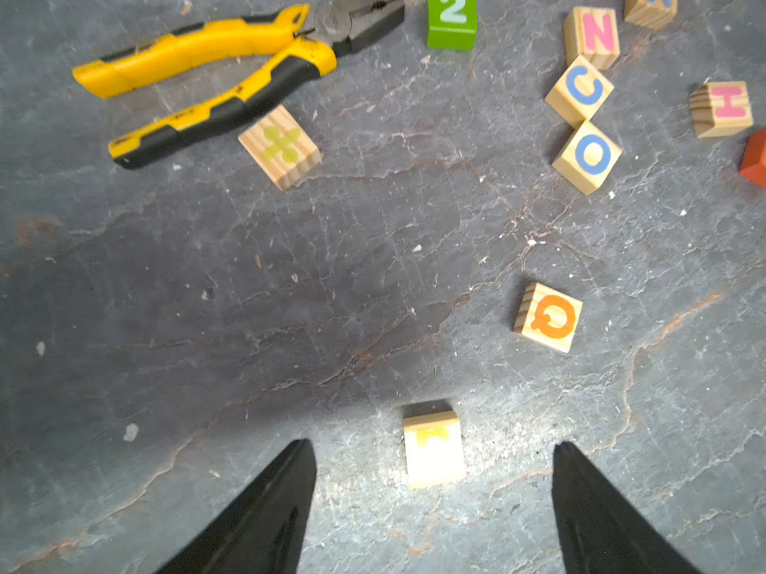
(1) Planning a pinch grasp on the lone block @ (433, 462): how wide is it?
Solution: 30 mm
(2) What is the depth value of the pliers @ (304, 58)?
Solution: 175 mm
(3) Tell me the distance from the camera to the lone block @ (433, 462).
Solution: 165 mm
